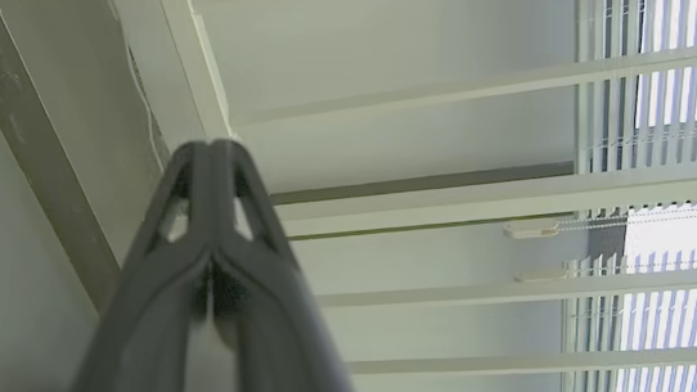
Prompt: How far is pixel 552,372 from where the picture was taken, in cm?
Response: Roughly 125.4 centimeters.

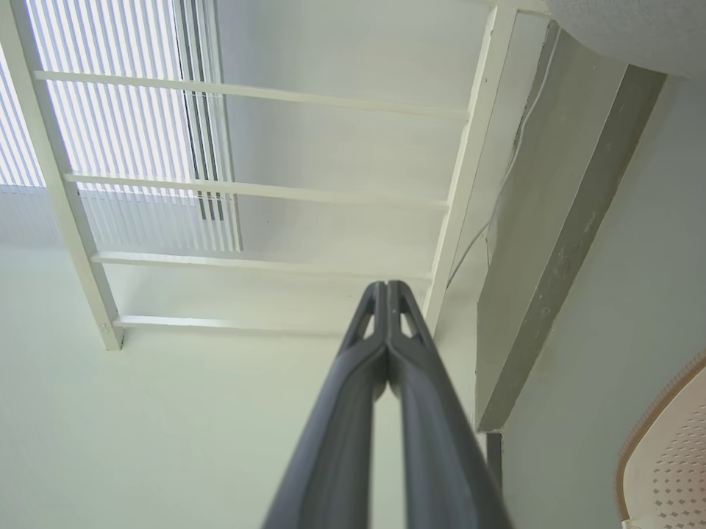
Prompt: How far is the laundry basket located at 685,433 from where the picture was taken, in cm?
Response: Roughly 35.7 centimeters.

